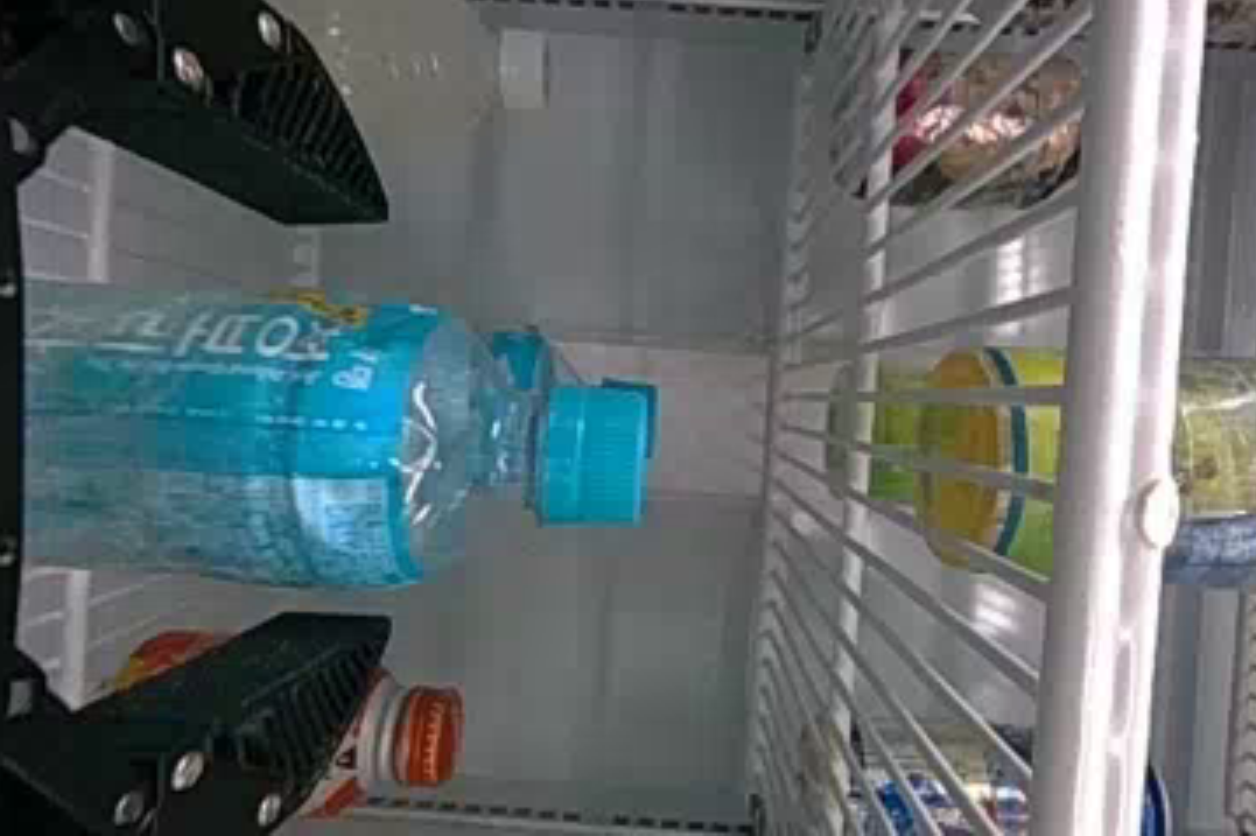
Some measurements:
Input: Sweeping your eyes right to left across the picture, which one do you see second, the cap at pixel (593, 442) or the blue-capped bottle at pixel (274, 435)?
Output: the blue-capped bottle
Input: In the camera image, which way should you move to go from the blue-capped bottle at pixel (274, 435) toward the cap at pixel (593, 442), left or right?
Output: right
